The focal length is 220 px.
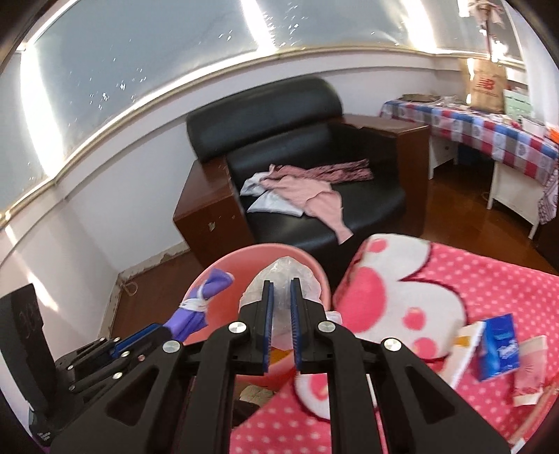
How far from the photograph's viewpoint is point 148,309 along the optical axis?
1041mm

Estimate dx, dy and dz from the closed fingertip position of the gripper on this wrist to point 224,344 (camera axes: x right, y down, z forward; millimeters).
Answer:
(-21, 5, -60)

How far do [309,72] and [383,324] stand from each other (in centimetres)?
129.4

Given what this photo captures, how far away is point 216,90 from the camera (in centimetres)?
92.2

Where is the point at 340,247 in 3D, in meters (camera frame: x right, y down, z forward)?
(0.181, 0.054, 0.638)

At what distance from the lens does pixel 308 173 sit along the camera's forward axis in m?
0.849

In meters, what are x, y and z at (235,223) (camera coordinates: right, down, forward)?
(-0.120, -0.018, 0.563)

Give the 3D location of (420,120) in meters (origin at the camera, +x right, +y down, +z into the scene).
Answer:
(0.904, -0.710, 1.040)

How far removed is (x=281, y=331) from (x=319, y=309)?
4.2 cm

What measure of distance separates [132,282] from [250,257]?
1459 millimetres

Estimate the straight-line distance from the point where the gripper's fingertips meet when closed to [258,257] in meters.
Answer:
0.240

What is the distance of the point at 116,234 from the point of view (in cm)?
118.0

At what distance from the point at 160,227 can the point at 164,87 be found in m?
0.879

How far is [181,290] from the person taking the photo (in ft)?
3.621

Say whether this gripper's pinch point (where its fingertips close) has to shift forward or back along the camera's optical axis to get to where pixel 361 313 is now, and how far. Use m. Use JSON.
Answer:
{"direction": "forward", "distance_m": 0.107}

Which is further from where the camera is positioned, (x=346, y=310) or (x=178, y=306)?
(x=178, y=306)

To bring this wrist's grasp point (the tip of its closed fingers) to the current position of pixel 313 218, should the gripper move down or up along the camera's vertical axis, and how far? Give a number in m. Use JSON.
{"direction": "up", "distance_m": 0.073}

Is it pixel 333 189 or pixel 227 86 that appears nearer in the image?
pixel 333 189

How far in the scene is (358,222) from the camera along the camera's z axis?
2.089 feet

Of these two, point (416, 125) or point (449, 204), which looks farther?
point (449, 204)

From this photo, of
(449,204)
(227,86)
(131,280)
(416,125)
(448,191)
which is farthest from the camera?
(131,280)

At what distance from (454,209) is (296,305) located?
1330 millimetres

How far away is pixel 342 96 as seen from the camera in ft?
3.850

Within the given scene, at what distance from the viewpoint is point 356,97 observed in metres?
1.200

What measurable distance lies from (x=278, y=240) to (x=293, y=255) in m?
0.313

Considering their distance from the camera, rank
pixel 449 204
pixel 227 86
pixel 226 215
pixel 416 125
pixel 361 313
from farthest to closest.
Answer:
pixel 449 204
pixel 227 86
pixel 416 125
pixel 226 215
pixel 361 313

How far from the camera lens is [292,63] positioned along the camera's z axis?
0.947 metres
